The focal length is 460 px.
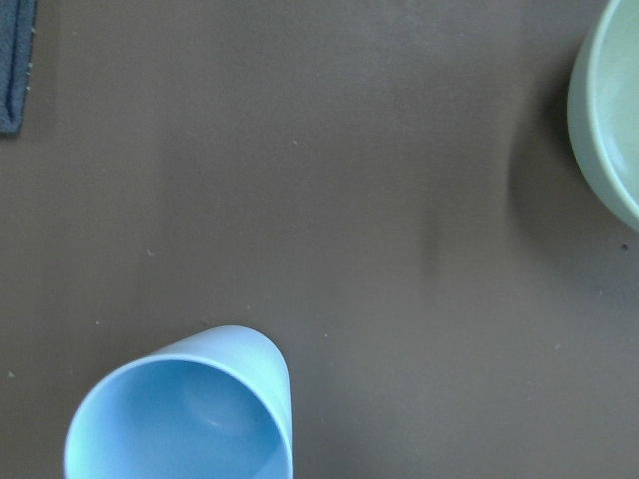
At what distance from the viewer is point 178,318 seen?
0.781ft

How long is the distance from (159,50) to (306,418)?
0.662 feet

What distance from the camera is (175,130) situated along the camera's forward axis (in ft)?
0.766

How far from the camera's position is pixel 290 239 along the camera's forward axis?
0.768ft

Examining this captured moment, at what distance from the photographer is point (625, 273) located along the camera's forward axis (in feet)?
0.752

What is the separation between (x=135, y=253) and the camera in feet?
0.778

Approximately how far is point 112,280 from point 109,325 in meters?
0.024

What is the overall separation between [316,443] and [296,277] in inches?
3.41

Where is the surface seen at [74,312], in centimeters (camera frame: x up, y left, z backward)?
(-3.9, 12.8, -24.0)

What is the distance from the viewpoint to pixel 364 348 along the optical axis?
23.5 cm

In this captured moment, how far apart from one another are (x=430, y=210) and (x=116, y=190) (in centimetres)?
16.0

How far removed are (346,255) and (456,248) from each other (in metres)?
0.055

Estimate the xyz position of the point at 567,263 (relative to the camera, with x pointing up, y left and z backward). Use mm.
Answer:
(-13, -123, -230)

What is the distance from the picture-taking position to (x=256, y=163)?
9.17 inches

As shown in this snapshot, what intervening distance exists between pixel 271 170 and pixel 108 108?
0.291ft

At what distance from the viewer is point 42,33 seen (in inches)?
9.19

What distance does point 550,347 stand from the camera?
0.232m

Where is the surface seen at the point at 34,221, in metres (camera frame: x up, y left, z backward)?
(0.009, 0.148, -0.238)
